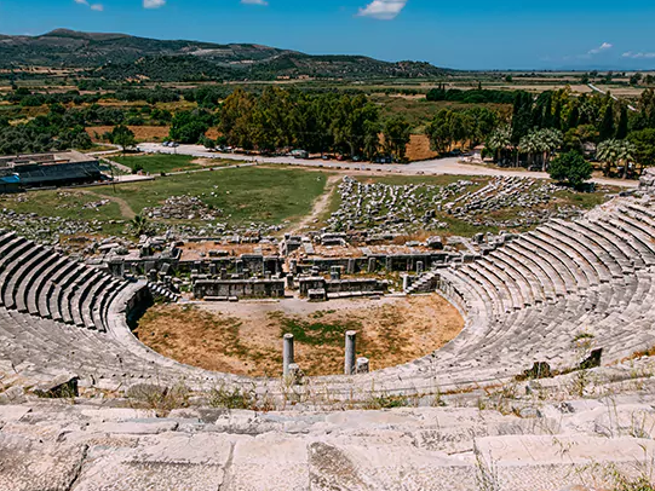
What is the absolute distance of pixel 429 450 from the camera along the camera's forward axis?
19.3 ft

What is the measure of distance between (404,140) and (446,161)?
269 inches

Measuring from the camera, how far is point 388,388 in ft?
38.2

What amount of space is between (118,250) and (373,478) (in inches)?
1005

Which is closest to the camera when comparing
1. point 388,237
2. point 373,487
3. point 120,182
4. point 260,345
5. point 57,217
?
point 373,487

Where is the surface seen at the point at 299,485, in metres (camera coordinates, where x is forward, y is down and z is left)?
(4.98, 2.37, 0.28)

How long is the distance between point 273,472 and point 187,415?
3.02 metres

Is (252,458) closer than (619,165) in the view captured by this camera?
Yes

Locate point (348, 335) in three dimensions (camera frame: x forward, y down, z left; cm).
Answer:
(1672, 298, -66)

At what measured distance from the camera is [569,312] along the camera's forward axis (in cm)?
1821

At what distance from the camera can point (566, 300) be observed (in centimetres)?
1945

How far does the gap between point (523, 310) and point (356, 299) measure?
25.8 feet

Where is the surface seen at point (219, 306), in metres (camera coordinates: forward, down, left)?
(24.02, 2.94, 5.22)

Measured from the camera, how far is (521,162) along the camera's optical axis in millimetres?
67669

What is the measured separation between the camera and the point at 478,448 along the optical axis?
553 cm

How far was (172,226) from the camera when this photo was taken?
38.4 metres

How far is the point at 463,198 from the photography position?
154 feet

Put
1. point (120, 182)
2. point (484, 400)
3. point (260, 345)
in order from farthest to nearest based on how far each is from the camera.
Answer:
point (120, 182) > point (260, 345) > point (484, 400)

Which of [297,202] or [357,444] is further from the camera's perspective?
[297,202]

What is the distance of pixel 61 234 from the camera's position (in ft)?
117

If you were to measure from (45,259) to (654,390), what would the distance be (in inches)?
875

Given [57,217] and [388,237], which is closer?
[388,237]

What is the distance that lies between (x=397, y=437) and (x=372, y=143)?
6430 cm
